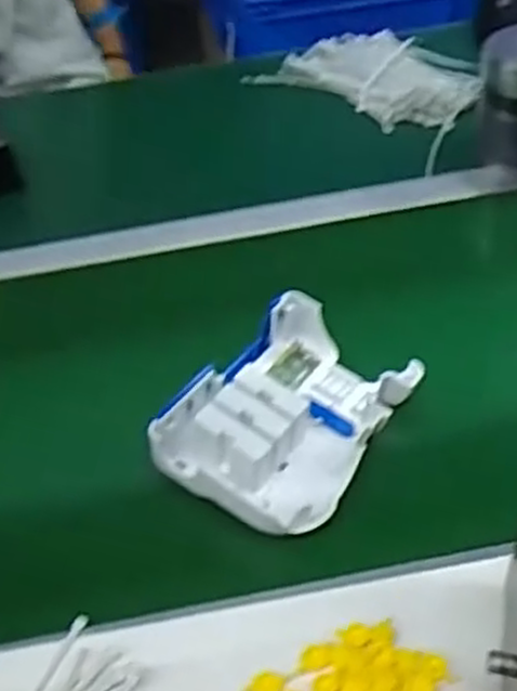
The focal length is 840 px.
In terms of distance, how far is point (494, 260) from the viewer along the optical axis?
98.8cm

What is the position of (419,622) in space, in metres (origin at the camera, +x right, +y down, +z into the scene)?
(0.108, 0.185, 0.540)

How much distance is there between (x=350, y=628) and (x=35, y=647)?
0.687ft

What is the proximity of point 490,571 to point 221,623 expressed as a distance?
0.18 m

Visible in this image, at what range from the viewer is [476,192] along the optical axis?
93.7 centimetres

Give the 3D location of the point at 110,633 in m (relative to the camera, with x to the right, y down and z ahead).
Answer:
(-0.098, 0.194, 0.551)

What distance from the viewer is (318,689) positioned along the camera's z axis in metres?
0.52

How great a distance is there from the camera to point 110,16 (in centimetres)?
143.7

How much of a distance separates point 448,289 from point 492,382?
0.14 metres

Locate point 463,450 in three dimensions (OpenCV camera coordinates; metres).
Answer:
(0.259, 0.133, 1.035)

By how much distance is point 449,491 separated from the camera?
1.02 metres

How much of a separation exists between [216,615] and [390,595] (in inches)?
4.64

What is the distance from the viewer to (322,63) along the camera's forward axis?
3.600ft

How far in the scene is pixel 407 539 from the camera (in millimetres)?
1005

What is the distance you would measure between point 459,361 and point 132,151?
2.002ft

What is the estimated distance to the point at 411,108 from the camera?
98.3 centimetres

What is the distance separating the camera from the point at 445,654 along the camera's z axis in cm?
52.8

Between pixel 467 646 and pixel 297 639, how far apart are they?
11.1cm
